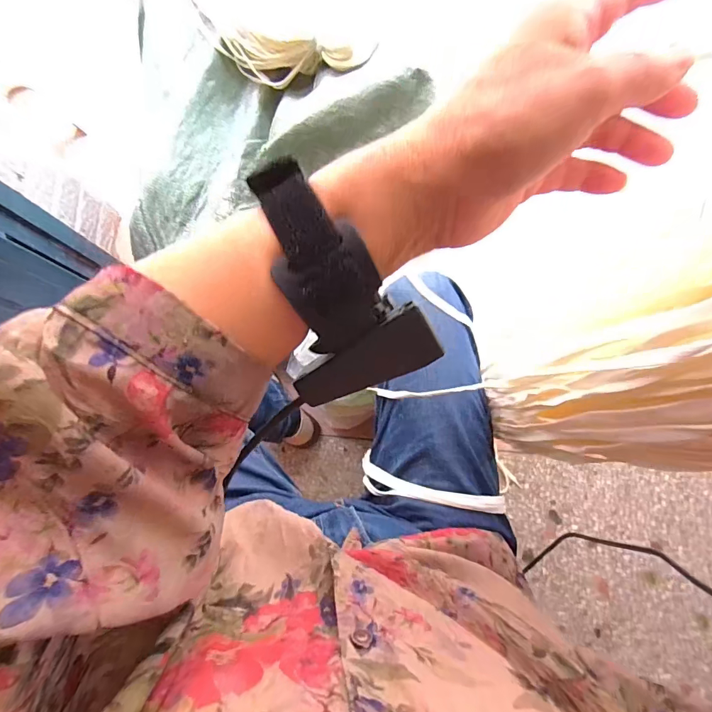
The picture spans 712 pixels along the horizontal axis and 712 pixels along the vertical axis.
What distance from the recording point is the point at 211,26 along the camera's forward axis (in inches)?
27.28

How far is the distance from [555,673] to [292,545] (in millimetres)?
175

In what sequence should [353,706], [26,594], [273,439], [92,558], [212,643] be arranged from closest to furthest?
[26,594] → [92,558] → [353,706] → [212,643] → [273,439]

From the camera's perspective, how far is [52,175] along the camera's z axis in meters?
0.81

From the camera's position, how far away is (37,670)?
14.3 centimetres

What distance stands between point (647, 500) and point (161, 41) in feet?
4.23

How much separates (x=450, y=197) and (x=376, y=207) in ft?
0.09

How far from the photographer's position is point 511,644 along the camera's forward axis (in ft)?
0.78

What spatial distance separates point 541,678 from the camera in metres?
0.23

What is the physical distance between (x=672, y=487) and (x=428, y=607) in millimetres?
904

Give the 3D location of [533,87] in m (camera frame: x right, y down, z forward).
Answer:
(0.058, -0.088, 0.136)

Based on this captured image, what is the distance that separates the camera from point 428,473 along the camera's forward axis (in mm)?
429

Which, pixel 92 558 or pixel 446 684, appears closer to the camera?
pixel 92 558

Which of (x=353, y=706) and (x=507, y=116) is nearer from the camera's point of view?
(x=507, y=116)

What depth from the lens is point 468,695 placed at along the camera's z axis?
7.45 inches

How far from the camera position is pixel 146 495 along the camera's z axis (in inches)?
5.92

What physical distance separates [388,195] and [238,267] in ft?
0.20

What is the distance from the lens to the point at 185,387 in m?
0.15

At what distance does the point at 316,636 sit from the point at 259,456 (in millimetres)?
302

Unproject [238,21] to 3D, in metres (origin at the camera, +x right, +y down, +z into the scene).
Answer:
(-0.198, -0.566, 0.699)

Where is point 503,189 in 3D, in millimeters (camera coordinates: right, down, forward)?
(55, -62, 153)

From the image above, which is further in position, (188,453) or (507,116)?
(188,453)

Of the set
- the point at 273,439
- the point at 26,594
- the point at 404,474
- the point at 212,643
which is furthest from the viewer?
the point at 273,439
